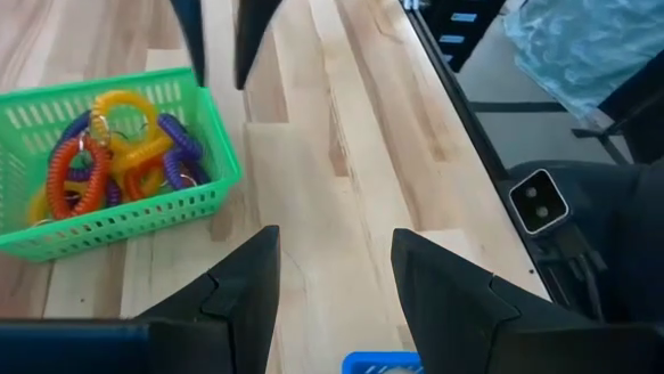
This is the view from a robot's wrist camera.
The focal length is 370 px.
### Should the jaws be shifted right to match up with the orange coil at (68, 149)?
Nope.

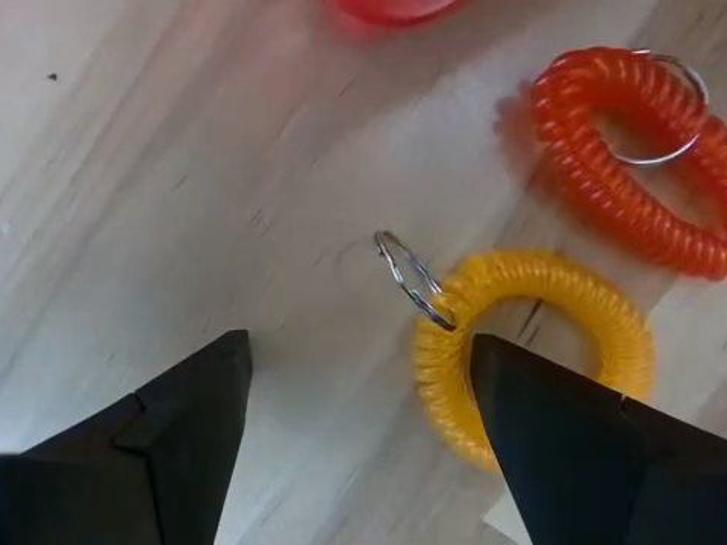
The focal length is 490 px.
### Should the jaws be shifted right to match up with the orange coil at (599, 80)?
Yep.

